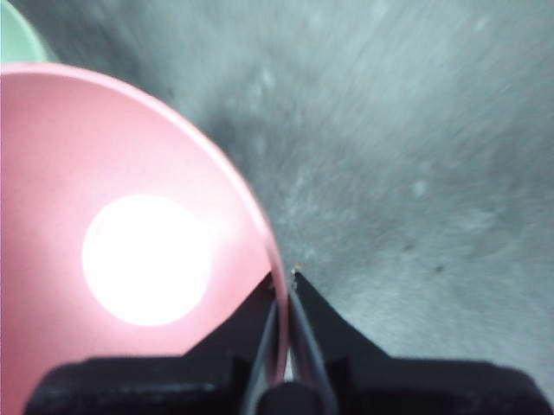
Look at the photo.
hey which is further back, the point at (313, 161) or the point at (156, 316)
A: the point at (156, 316) B: the point at (313, 161)
Answer: B
hey which is further back, the point at (4, 86) or the point at (177, 60)
A: the point at (4, 86) B: the point at (177, 60)
Answer: B
hey which is further back, the point at (327, 332) or the point at (103, 34)
A: the point at (327, 332) B: the point at (103, 34)
Answer: B
